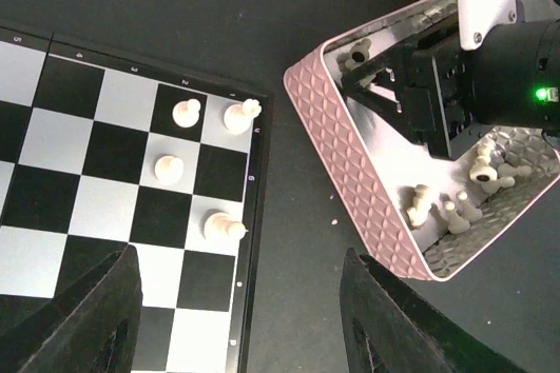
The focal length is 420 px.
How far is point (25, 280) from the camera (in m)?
0.20
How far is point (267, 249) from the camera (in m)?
0.27
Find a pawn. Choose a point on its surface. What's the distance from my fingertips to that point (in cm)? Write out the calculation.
Where the fingertips would meet: pixel (242, 274), depth ≈ 9.6 cm
Pawn: pixel (471, 213), depth ≈ 31.9 cm
Ahead = object depth − fingertip depth = 31.9 − 9.6 = 22.3 cm
Right of the fingertips ≈ 18.0 cm
Down from the fingertips ≈ 3.0 cm
Straight-line distance = √(ahead² + right² + down²) = √(22.3² + 18.0² + 3.0²) = 28.8 cm
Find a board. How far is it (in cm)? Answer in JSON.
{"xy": [35, 132], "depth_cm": 21.9}
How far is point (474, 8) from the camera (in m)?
0.21
